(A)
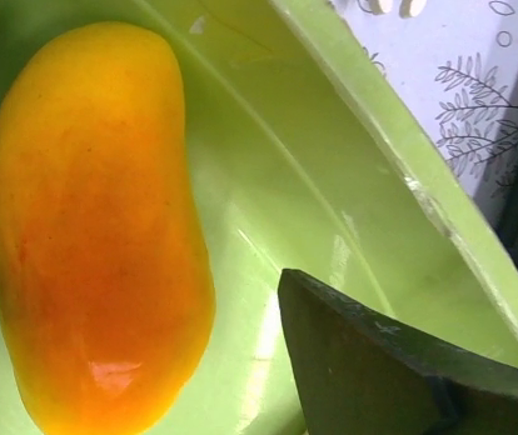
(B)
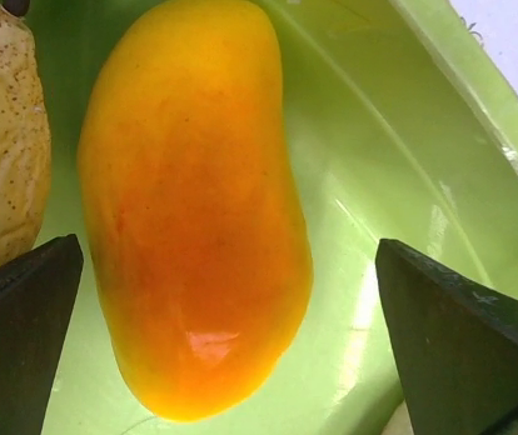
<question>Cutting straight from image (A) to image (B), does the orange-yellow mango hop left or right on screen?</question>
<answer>right</answer>
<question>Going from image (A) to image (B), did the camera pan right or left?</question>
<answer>left</answer>
